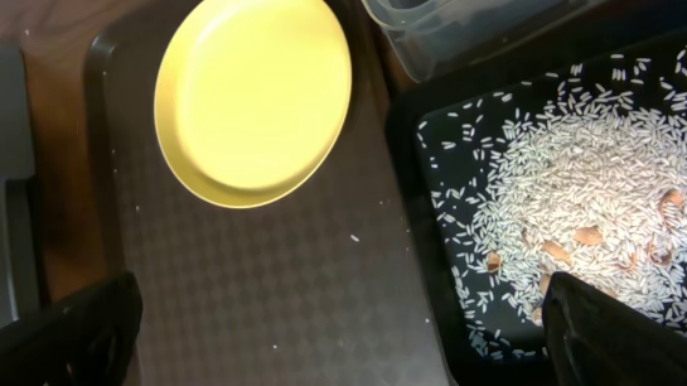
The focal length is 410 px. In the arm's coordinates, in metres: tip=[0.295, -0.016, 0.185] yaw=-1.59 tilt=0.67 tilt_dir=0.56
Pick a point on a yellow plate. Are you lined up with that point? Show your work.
Yellow plate: at (255, 83)
Going straight down, the gripper lands at: (452, 241)
Offset right in the picture: about -0.153 m
Offset up in the picture: about 0.121 m
Picture right, in the arm's axes = (cos(yaw), sin(yaw)) = (cos(-1.59), sin(-1.59)) = (-0.019, -1.000)
Picture up, in the arm's axes = (-sin(yaw), cos(yaw)) = (1.000, -0.019)
Move = offset right * picture right + offset up * picture up = -0.153 * (-0.019, -1.000) + 0.121 * (1.000, -0.019) = (0.124, 0.151) m
Target = tip + move = (0.295, -0.016) + (0.124, 0.151) = (0.419, 0.135) m
Distance to move = sqrt(0.124^2 + 0.151^2) = 0.195 m
Lined up (within 0.02 m)? 0.195 >= 0.02, so no
